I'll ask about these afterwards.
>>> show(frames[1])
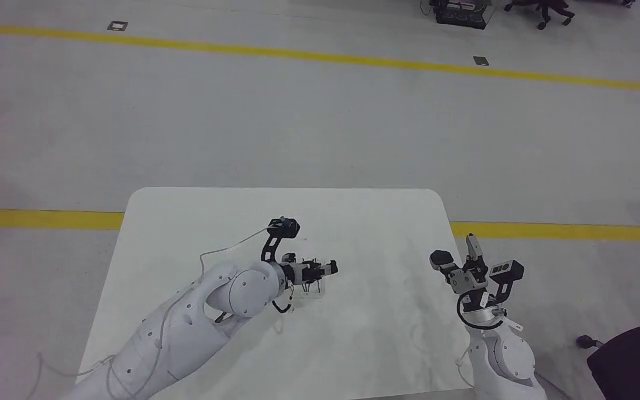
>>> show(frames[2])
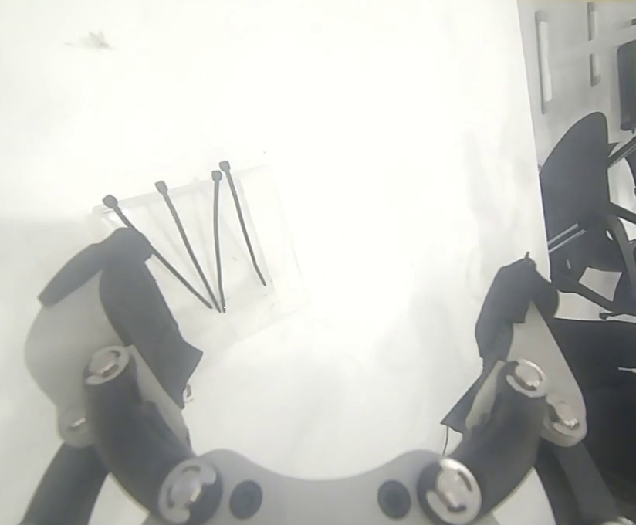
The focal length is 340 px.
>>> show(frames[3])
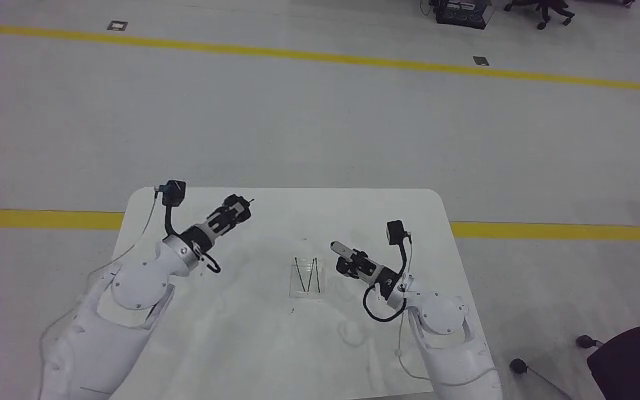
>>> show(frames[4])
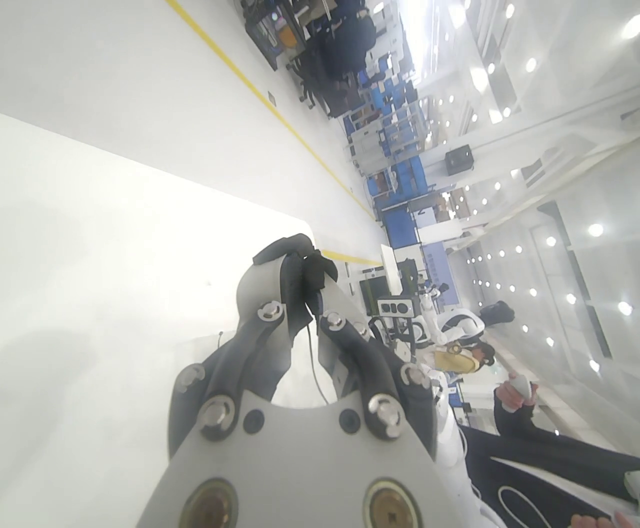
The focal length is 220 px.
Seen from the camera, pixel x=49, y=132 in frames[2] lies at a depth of 178 mm.
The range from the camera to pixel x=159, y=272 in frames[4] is 309 mm.
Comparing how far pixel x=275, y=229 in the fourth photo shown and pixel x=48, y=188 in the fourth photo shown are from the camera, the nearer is pixel x=48, y=188 in the fourth photo shown.
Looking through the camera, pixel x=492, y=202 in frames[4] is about 6720 mm away.
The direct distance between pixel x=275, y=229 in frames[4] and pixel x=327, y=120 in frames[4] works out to 4507 mm.
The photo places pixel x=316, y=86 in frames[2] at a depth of 263 mm.
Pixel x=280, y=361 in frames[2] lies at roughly 266 mm from the camera.
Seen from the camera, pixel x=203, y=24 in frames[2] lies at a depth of 214 mm.
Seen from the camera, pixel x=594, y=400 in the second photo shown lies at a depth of 561 mm.
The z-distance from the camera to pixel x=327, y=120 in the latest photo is 4244 mm.
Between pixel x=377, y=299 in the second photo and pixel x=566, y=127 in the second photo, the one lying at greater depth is pixel x=566, y=127 in the second photo.
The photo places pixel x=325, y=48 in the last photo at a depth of 2916 mm.
